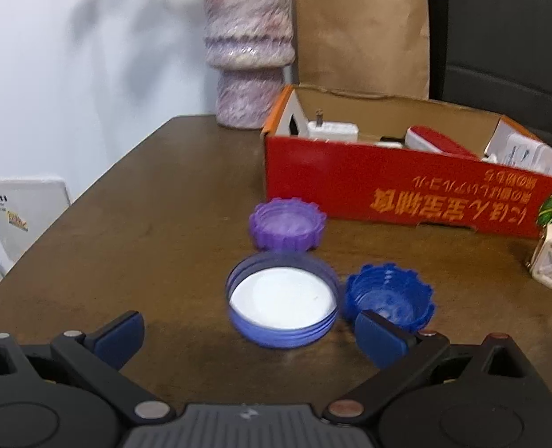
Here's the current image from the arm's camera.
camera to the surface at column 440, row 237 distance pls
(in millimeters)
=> approximately 256 mm
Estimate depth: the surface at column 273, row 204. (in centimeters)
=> approximately 25.5 cm
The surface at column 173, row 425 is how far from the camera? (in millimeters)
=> approximately 52 mm
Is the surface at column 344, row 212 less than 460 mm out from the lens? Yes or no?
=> yes
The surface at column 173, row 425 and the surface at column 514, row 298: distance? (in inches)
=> approximately 9.7 in
